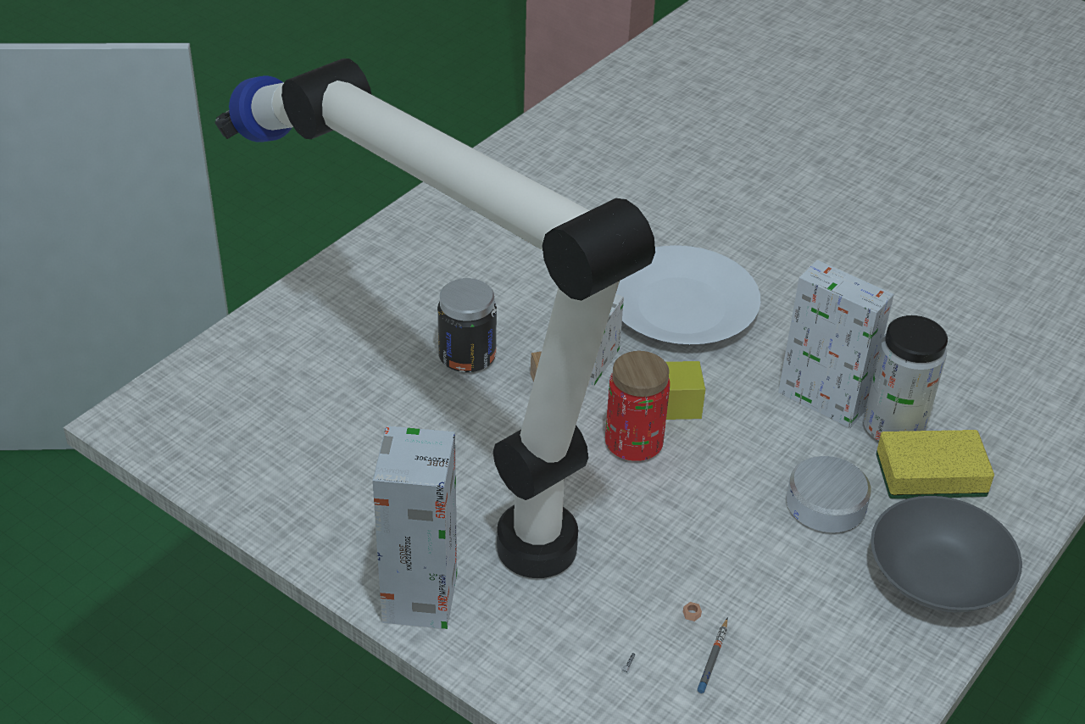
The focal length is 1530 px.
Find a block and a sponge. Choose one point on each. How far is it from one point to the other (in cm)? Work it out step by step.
Block: at (686, 390), depth ≈ 169.0 cm
Sponge: at (934, 464), depth ≈ 163.2 cm
Difference across the image ≈ 27.0 cm
Depth difference = 169.0 - 163.2 = 5.8 cm
Straight-line distance = sqrt(difference across the image^2 + depth difference^2) = sqrt(27.0^2 + 5.8^2) = 27.6 cm
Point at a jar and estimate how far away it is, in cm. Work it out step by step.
Pixel: (637, 405)
Edges: (631, 459), (643, 351)
Span in pixels = sqrt((643 - 631)^2 + (459 - 351)^2) = 109 px
Real span ≈ 12.1 cm
Depth = focal length * real span / span in pixels = 1530 * 12.1 / 109 = 169.8 cm
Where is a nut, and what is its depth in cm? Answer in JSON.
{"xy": [690, 615], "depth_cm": 150.5}
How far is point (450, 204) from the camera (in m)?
2.006
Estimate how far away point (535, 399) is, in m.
1.393
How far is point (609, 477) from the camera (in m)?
1.651
